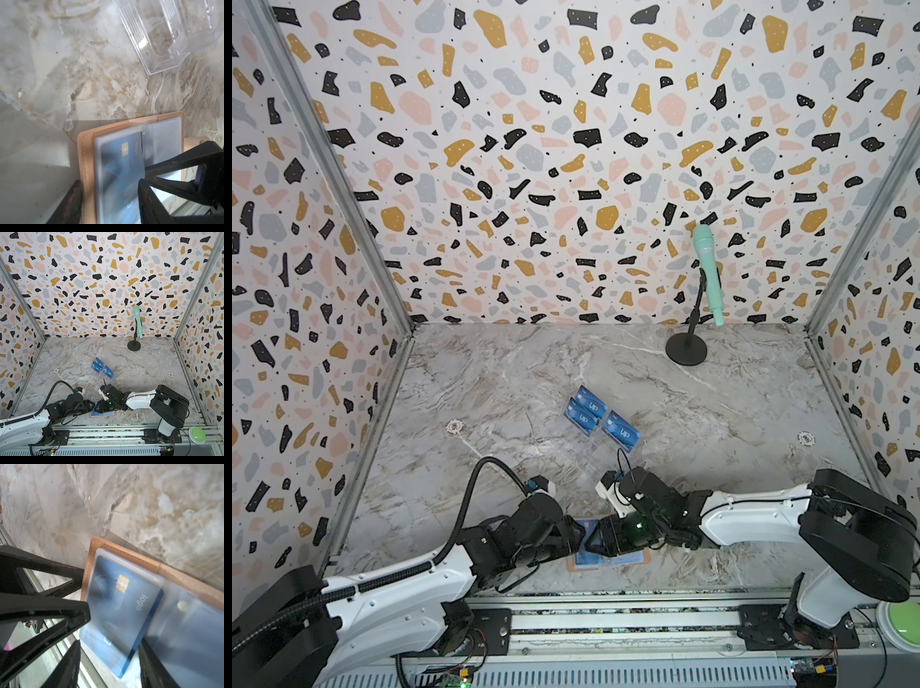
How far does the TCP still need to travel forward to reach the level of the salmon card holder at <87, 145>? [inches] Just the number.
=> 0.6
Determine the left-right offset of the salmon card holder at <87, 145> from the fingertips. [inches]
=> 0.6 to the left
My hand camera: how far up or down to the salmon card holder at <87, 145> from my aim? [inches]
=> 1.0 up
